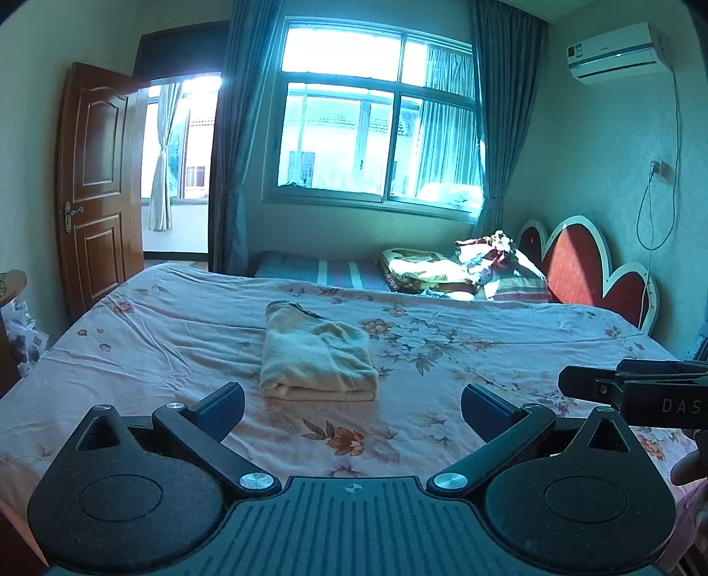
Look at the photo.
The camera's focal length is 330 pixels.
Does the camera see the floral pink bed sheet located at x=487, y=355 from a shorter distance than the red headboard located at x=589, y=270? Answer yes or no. Yes
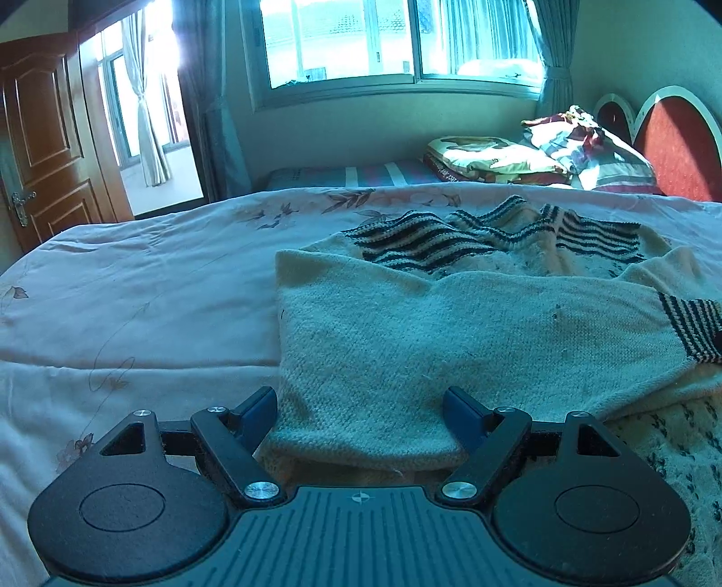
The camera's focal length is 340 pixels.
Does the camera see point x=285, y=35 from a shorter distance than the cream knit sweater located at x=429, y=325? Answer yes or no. No
